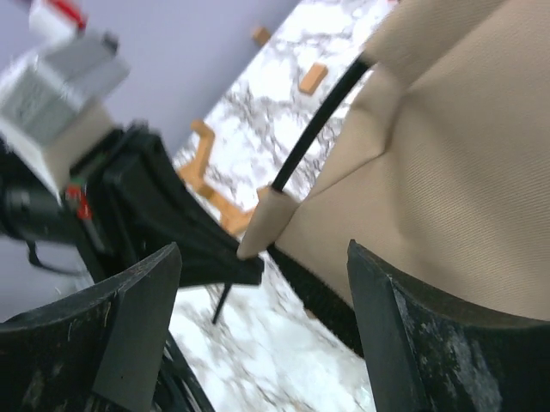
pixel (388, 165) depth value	15.8 cm
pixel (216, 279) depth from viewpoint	23.6 cm
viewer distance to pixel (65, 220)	17.6 cm
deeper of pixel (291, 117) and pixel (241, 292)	Pixel (291, 117)
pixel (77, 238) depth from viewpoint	18.4 cm
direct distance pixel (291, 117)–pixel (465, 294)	44.3 cm
